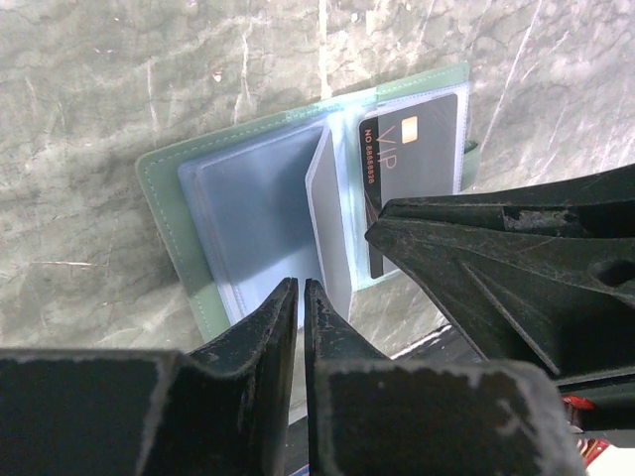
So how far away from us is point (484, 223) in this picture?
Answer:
about 136 millimetres
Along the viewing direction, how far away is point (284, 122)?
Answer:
about 151 millimetres
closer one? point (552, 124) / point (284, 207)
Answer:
point (284, 207)
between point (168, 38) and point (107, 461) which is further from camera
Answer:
point (168, 38)
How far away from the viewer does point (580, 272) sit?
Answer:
about 101 millimetres
